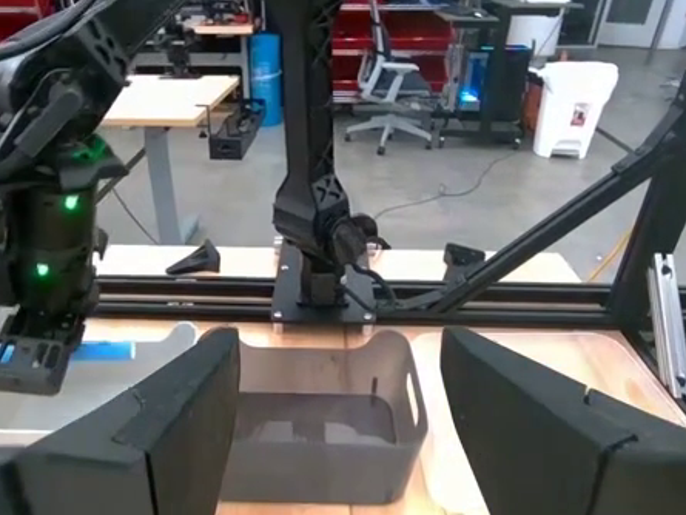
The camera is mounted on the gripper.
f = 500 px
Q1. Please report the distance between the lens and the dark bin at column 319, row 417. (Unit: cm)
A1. 48.5 centimetres

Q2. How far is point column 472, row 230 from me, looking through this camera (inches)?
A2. 105.8 inches

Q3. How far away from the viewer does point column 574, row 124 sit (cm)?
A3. 359.3 centimetres

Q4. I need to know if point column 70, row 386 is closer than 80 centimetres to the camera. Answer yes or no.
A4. yes

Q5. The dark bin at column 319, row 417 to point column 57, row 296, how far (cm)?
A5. 26.6 centimetres

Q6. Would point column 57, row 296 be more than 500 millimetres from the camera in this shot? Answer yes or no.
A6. no

